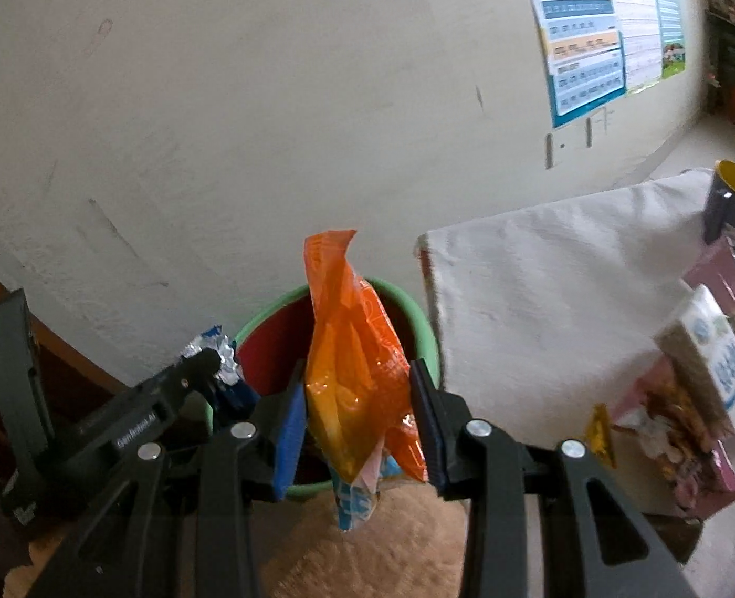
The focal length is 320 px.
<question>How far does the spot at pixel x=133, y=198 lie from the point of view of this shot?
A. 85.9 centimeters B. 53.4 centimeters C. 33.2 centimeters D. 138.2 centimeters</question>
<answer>C. 33.2 centimeters</answer>
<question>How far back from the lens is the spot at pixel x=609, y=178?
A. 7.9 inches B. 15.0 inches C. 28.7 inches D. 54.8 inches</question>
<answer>C. 28.7 inches</answer>
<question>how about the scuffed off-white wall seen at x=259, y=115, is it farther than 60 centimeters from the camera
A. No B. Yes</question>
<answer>A. No</answer>
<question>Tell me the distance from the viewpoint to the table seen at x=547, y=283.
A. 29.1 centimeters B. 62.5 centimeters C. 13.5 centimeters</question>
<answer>A. 29.1 centimeters</answer>
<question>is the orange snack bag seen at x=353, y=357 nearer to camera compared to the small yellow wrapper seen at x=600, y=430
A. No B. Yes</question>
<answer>B. Yes</answer>
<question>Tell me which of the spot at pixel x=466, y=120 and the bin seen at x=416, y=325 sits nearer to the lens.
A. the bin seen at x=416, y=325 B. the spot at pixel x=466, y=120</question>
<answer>A. the bin seen at x=416, y=325</answer>
